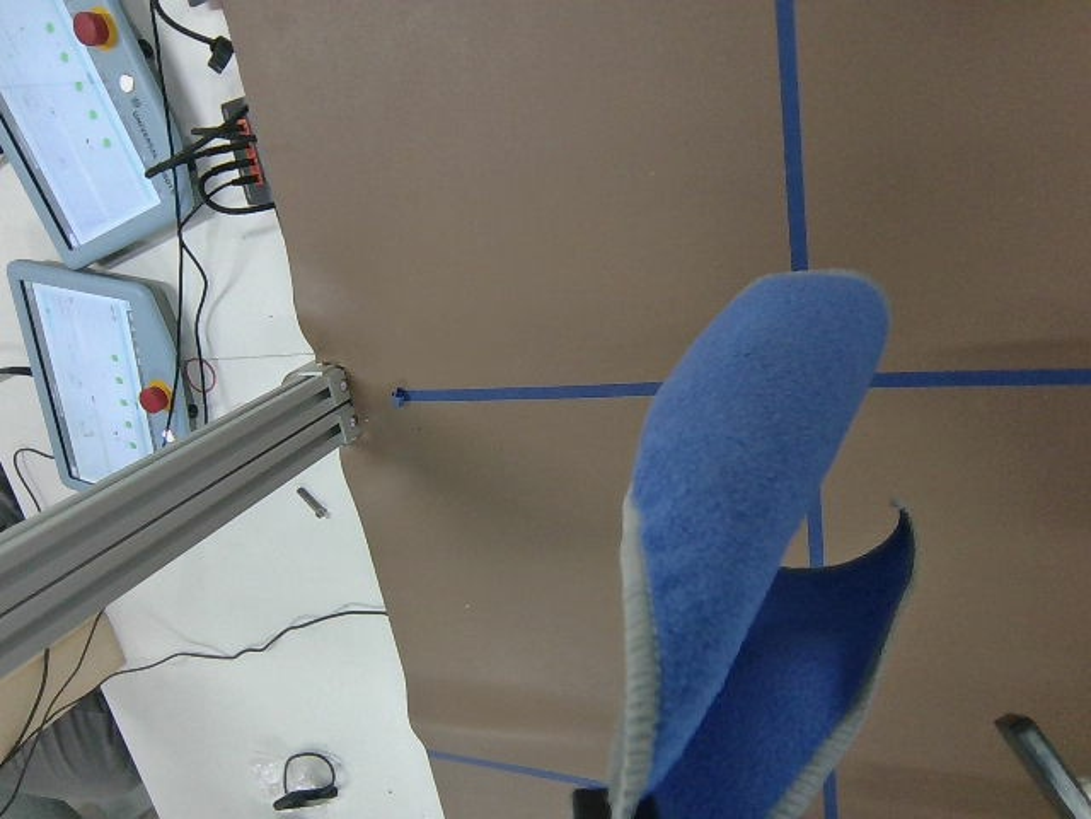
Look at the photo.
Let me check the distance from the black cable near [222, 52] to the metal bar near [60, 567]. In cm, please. About 42.8 centimeters.
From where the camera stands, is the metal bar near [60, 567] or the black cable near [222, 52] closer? The metal bar.
